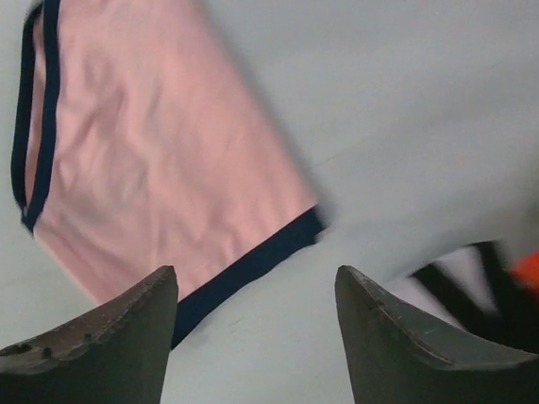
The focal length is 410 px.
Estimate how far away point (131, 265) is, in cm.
24.6
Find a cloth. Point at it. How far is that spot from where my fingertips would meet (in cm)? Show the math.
Where the fingertips would meet: pixel (255, 275), depth ≈ 14.9 cm
Cloth: pixel (158, 183), depth ≈ 25.0 cm
Ahead = object depth − fingertip depth = 25.0 − 14.9 = 10.1 cm
Right of the fingertips ≈ -6.1 cm
Down from the fingertips ≈ -4.5 cm
Straight-line distance = √(ahead² + right² + down²) = √(10.1² + (-6.1)² + (-4.5)²) = 12.6 cm
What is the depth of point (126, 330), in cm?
9.3
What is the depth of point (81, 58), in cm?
24.6
